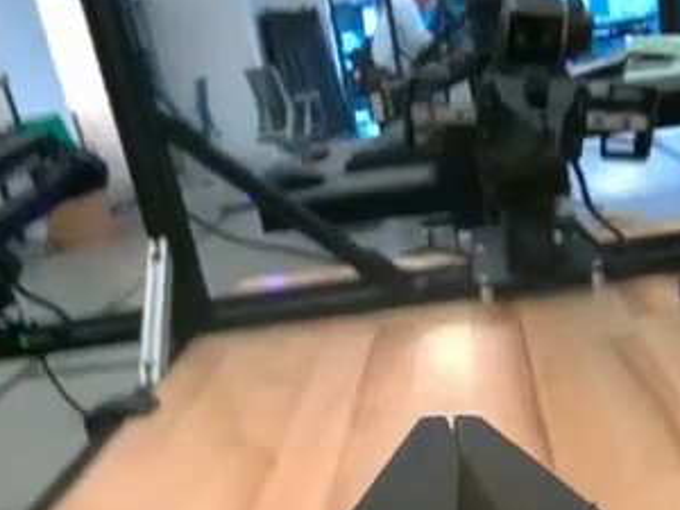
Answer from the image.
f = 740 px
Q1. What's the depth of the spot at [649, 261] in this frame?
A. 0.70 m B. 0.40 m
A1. A

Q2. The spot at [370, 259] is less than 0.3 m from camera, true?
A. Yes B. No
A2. B

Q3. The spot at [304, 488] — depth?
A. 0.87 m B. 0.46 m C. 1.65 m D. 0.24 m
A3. B

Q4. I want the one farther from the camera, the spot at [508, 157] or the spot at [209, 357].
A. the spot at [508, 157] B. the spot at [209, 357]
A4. B

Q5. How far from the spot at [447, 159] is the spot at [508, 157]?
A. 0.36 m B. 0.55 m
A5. B

